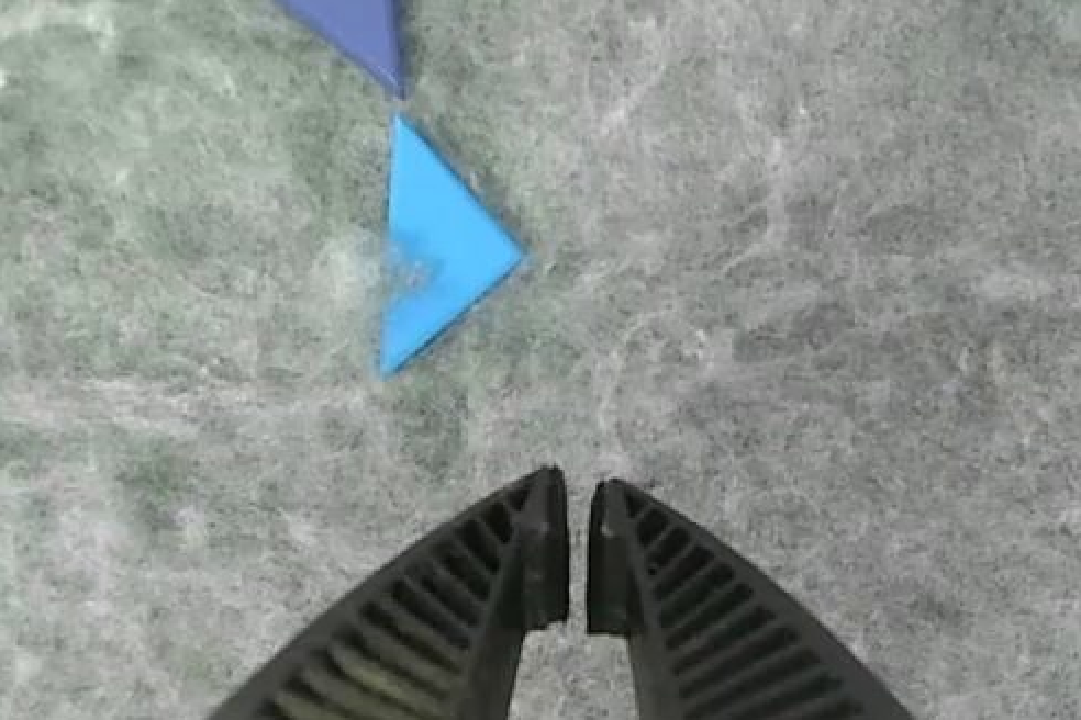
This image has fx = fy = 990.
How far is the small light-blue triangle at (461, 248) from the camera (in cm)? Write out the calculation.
True size ≈ 2.4 cm
Edge pixels: (389, 245), (521, 252)
Apparent size = √((521 - 389)² + (252 - 245)²) = 132 px
Distance from the camera = focal length × true size / apparent size = 990 × 2.4 / 132 = 18.0 cm
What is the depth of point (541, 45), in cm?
18.8
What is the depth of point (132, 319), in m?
0.18
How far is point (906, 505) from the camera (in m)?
0.20
